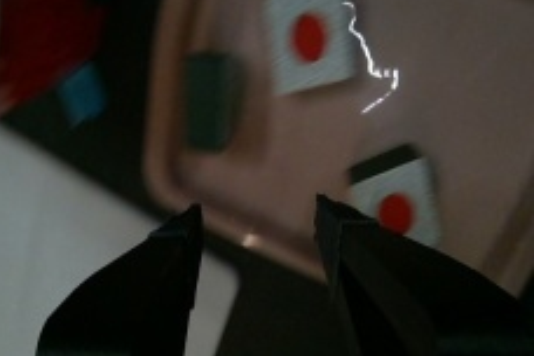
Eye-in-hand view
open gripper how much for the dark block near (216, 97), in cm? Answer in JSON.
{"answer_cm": 3.6}
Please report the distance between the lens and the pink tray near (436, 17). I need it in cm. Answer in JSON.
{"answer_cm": 20.2}
